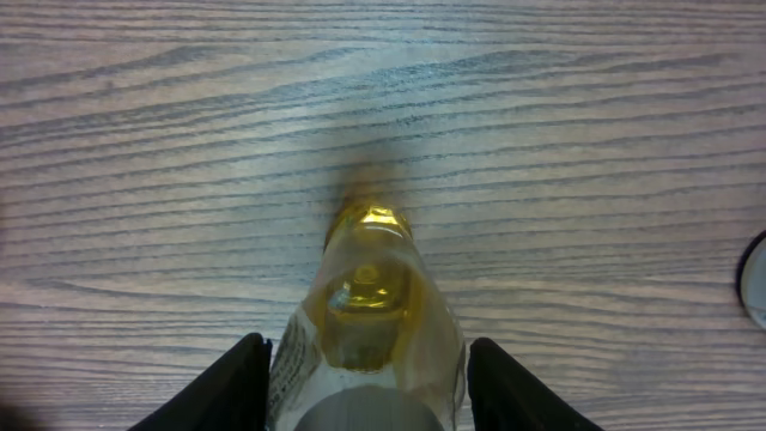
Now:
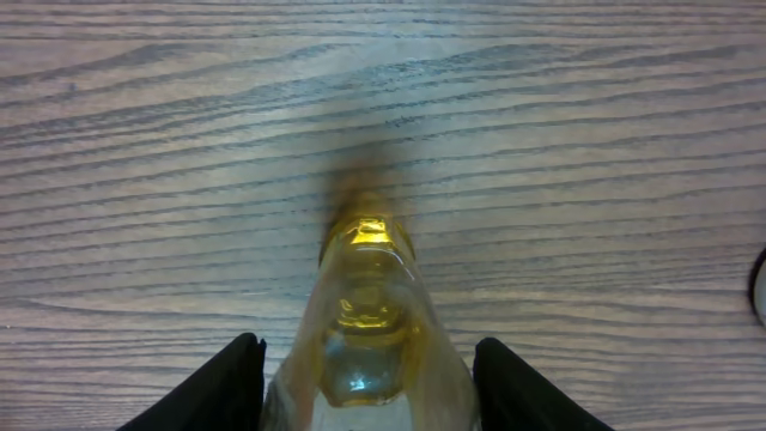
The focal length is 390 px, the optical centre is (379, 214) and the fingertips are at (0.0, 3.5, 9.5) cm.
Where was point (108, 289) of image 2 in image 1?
[135, 272]
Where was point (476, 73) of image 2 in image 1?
[481, 76]
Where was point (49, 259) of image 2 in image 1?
[83, 243]
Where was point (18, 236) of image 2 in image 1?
[55, 221]
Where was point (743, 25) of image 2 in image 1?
[728, 35]
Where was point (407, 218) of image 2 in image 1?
[415, 210]
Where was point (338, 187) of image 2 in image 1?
[350, 180]
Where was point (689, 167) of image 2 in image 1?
[679, 165]
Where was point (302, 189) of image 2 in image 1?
[317, 181]
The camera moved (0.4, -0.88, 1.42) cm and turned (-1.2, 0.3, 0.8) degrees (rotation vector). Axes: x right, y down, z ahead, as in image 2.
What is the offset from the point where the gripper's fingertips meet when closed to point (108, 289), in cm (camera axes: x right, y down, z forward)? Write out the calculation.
Same point in image 1: (135, 272)
Lens distortion: small
With the camera's turn undone = (135, 272) rotated by (1.2, -0.3, -0.8) degrees = (134, 267)
Parallax in x = 134 - 108 = 26 px
Pixels from centre = 134 - 379 = -245 px
Depth = (focal length * move right - pixels from centre * move ahead) / parallax = (390 * 0.4 - (-245) * 1.42) / 26 = (156 - (-347.9)) / 26 = 503.9 / 26 = 19.4 cm
Right of the camera ~ -13.7 cm
Down from the camera ~ 3.8 cm
From the fingertips = (right, down, depth) - fingertips = (-13.7, 3.8, 19.4) - (0.0, 3.5, 9.5) = (-13.7, 0.3, 9.9) cm
Is that point where the fingertips would close? no
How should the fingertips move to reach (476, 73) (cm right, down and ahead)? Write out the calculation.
Same point in image 1: (481, 76)
Lens distortion: small
With the camera's turn undone = (481, 76) rotated by (1.2, -0.3, -0.8) degrees = (478, 66)
Parallax in y = 66 - 73 = -7 px, too small to triangulate
Depth by eye ~ 18.0 cm
Right of the camera = (x - centre x) * depth / focal length = (476 - 379) * 18.0 / 390 = 4.5 cm
Down from the camera = (y - centre y) * depth / focal length = (73 - 214) * 18.0 / 390 = -6.5 cm
From the fingertips = (right, down, depth) - fingertips = (4.5, -6.5, 18.0) - (0.0, 3.5, 9.5) = (4.5, -10.0, 8.5) cm
Is that point where the fingertips would close? no
